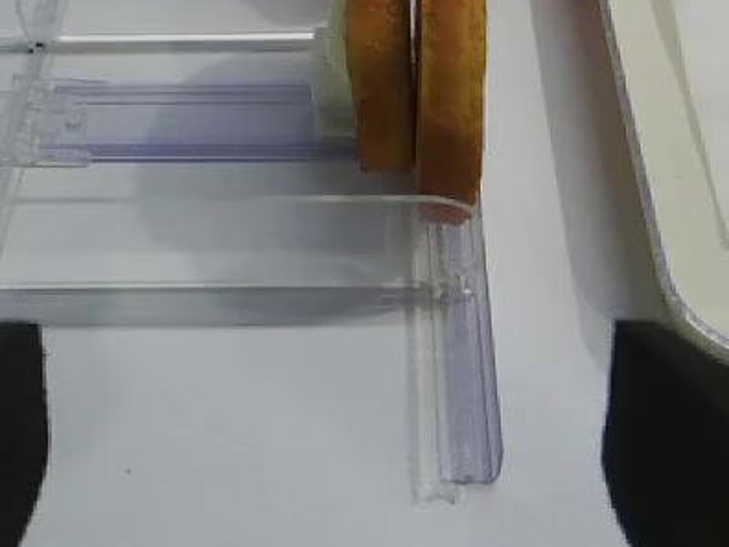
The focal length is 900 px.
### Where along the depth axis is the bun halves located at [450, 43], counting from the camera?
Roughly 10 in.

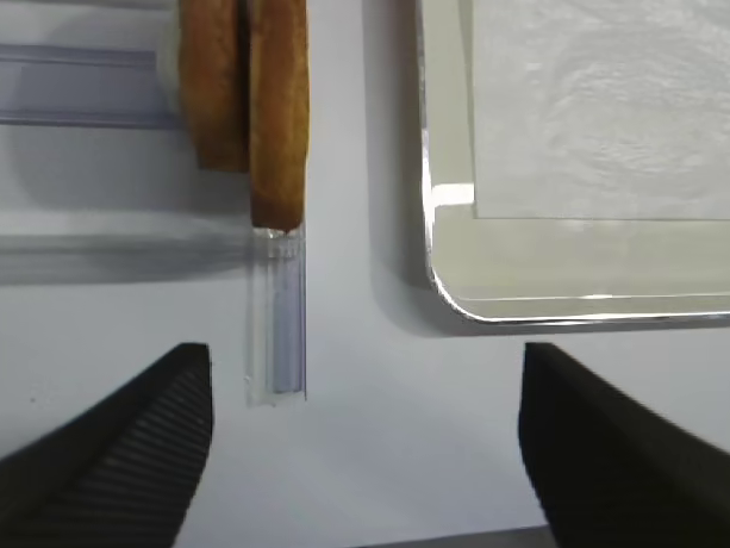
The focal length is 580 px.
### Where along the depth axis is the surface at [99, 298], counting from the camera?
Roughly 10 in.

